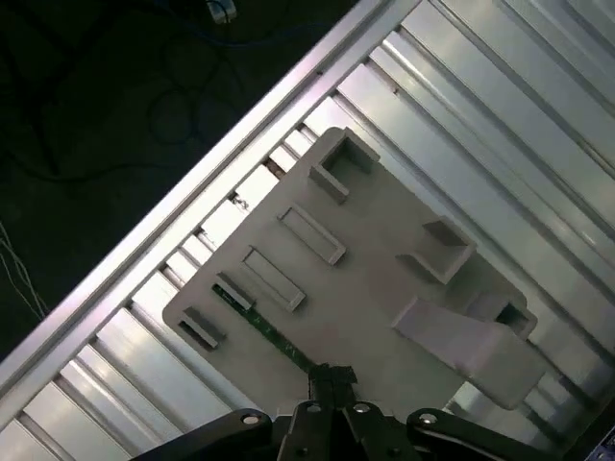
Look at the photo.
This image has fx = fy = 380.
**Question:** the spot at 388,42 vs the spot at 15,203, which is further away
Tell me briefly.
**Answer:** The spot at 15,203 is the more distant one.

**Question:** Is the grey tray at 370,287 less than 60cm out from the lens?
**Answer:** Yes.

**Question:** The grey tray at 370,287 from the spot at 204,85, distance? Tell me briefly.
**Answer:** They're about 104.1cm apart.

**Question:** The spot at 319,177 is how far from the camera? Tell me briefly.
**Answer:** Roughly 27.8cm.

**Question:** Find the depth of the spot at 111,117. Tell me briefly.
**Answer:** Estimated at 113.1cm.

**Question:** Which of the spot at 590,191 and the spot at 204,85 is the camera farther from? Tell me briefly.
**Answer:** The spot at 204,85 is more distant.

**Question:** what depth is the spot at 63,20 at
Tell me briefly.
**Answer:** Somewhere near 112.8cm.

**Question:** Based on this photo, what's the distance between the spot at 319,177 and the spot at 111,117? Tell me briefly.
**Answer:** Close to 108.4cm.

